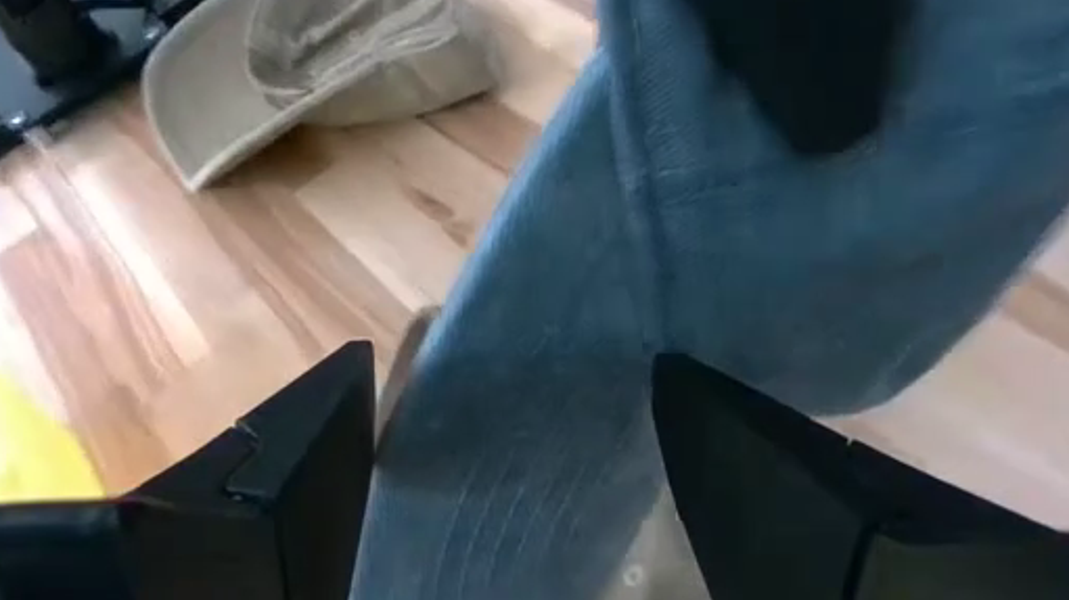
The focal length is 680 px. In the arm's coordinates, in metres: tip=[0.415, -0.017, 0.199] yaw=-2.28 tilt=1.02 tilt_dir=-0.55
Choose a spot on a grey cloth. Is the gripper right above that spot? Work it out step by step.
Grey cloth: pixel (645, 304)
Where the gripper would land: (542, 386)
Error right in the image ≈ 0.018 m
Error up in the image ≈ 0.007 m
Image right, in the arm's axes = (cos(yaw), sin(yaw)) = (cos(-2.28), sin(-2.28)) = (-0.651, -0.759)
Image up, in the arm's axes = (-sin(yaw), cos(yaw)) = (0.759, -0.651)
Move = error right * image right + error up * image up = 0.018 * (-0.651, -0.759) + 0.007 * (0.759, -0.651) = (-0.006, -0.018) m
Target = tip + move = (0.415, -0.017) + (-0.006, -0.018) = (0.409, -0.035) m
Length of the move = sqrt((-0.006)^2 + (-0.018)^2) = 0.019 m
Lined up (within 0.02 m)? 0.019 < 0.02, so yes
